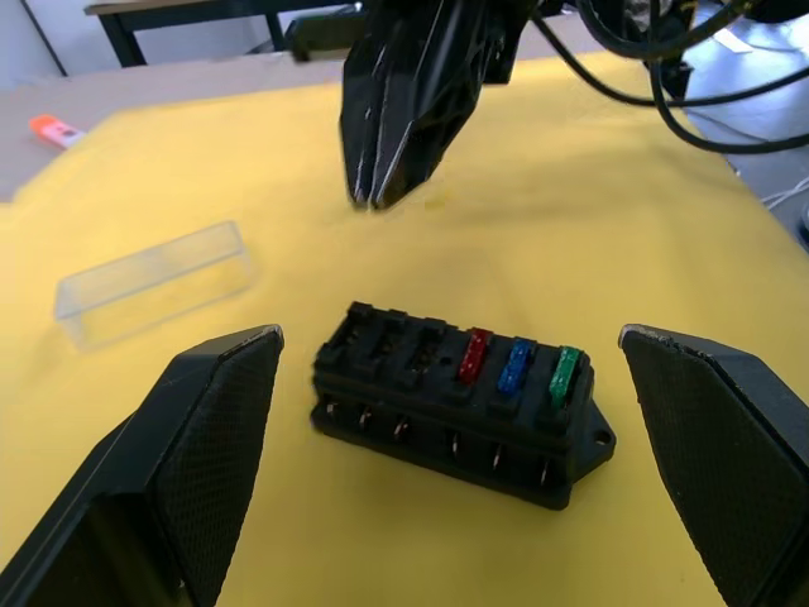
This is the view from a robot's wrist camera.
More than 2 cm wide: is that true of the black fuse box at 496,411? Write 1 for yes and 0 for no. Answer: 1
Distance of the black fuse box at 496,411 from the lens? Answer: Roughly 14 cm.
Next: overall length of the black fuse box at 496,411. Answer: Roughly 10 cm.
